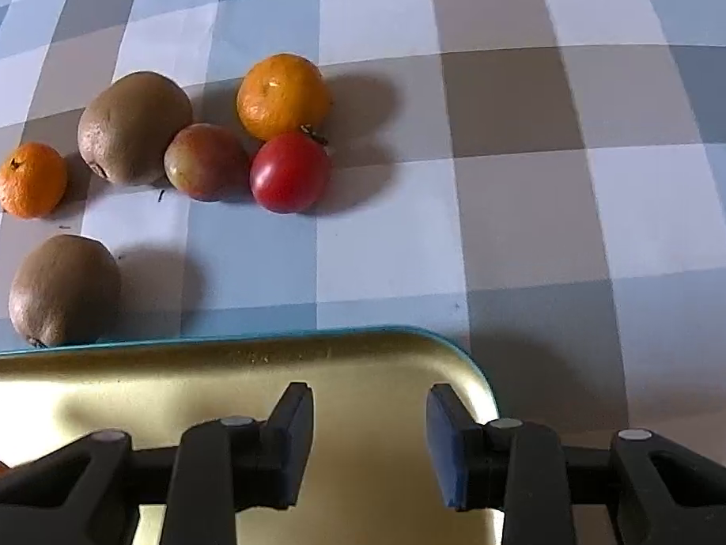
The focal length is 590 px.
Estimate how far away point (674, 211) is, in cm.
25.1
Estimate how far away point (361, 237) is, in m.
0.267
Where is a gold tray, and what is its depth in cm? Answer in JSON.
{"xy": [370, 500], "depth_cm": 22.4}
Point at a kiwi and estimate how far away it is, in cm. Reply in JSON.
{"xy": [62, 300], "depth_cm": 23.0}
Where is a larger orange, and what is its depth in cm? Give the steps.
Position in the image: (282, 92)
Edge pixels: (236, 107), (324, 82)
Span in pixels = √((324 − 236)² + (107 − 82)²) = 91 px
Physical span ≈ 4.3 cm
Distance = focal length × physical span ÷ span in pixels = 590 × 4.3 ÷ 91 = 27.9 cm
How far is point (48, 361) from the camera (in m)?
0.236
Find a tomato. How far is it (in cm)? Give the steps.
Position in the image: (291, 168)
Edge pixels: (269, 209), (310, 137)
Span in pixels = √((310 − 269)² + (209 − 137)²) = 83 px
Physical span ≈ 3.7 cm
Distance = focal length × physical span ÷ span in pixels = 590 × 3.7 ÷ 83 = 26.3 cm
